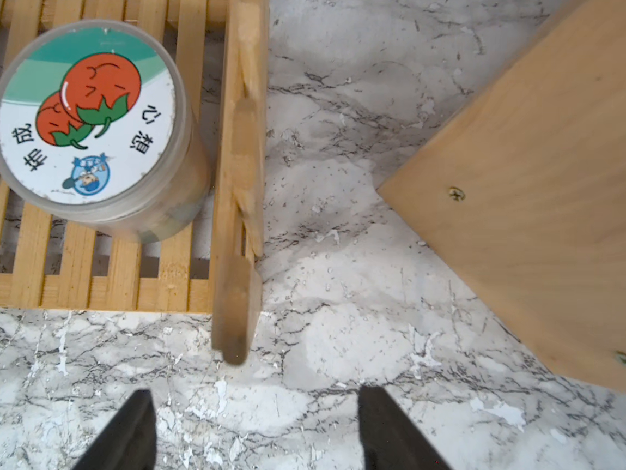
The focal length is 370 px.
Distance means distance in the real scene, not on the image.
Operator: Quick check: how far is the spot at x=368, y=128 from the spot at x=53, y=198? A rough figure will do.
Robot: 0.21 meters
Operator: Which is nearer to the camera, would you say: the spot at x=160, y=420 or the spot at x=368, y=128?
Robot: the spot at x=160, y=420
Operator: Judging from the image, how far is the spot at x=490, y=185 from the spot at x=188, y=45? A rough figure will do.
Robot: 0.20 meters
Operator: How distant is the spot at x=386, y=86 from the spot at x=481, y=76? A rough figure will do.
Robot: 0.07 meters
